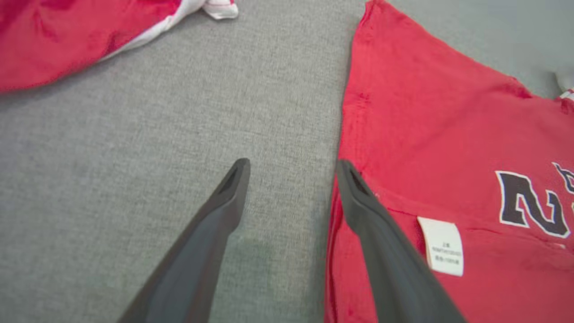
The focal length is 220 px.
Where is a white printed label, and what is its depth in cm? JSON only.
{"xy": [441, 233], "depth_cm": 13.5}
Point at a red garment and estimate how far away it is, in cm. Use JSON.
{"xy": [457, 144], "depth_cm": 17.6}
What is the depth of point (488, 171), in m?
0.17
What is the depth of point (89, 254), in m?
0.10
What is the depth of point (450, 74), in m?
0.19
